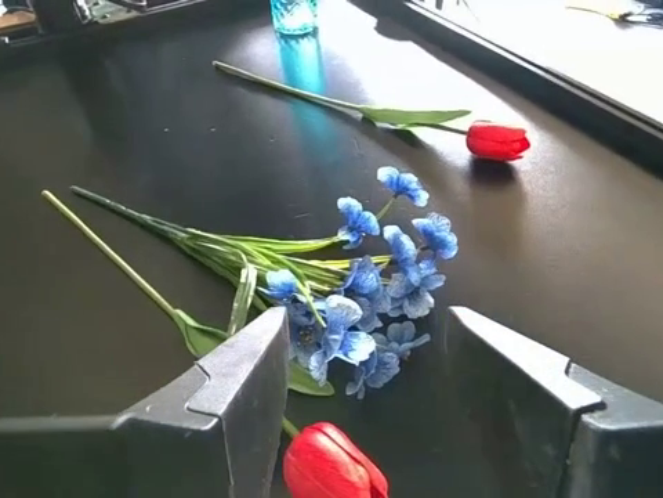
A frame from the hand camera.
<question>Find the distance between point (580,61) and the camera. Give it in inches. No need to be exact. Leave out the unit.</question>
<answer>89</answer>
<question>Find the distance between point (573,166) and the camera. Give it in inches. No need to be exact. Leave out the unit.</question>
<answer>14</answer>
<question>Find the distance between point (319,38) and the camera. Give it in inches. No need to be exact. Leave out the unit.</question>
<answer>21</answer>
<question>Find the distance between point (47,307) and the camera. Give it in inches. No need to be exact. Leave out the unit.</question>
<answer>11</answer>
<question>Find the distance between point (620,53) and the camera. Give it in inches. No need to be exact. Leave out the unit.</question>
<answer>90</answer>
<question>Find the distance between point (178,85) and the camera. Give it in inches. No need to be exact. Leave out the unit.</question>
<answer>18</answer>
